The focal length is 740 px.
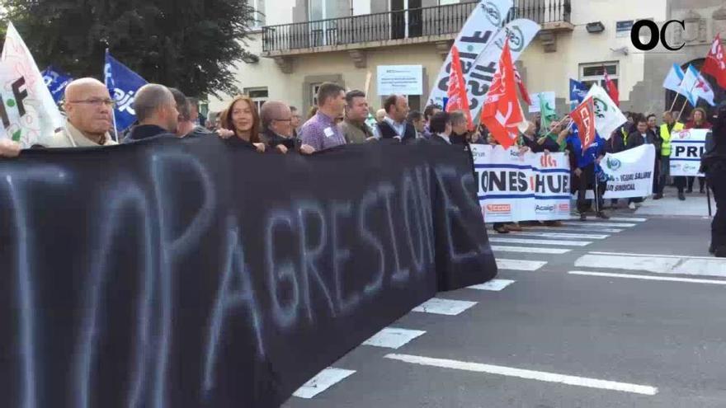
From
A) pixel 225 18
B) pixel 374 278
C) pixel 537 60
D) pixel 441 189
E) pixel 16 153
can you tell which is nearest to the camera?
pixel 16 153

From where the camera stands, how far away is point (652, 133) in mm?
15266

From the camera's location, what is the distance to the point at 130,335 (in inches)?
129

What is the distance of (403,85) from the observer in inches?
683

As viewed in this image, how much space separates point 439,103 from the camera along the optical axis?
10969mm

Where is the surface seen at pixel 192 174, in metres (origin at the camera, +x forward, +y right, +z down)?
(3.64, -0.84, -0.15)

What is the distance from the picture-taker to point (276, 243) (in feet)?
14.0

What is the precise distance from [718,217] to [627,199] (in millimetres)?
5857

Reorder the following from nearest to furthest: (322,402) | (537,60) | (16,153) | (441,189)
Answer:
(16,153), (322,402), (441,189), (537,60)

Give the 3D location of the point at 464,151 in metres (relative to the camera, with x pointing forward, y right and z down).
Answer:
(7.59, 1.05, -0.54)

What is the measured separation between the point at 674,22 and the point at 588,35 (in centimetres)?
227

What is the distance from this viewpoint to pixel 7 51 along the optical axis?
6.13m

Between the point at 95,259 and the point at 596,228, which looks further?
the point at 596,228

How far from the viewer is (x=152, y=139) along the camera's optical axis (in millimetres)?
3438

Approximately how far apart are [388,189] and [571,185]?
745cm

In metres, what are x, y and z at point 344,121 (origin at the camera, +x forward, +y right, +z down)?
(7.30, -0.18, -0.82)

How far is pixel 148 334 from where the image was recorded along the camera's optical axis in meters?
3.34

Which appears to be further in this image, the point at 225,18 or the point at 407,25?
the point at 407,25

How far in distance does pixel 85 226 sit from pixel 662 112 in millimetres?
19787

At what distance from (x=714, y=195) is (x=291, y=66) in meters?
19.4

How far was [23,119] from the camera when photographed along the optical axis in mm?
5965

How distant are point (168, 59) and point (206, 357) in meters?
13.5
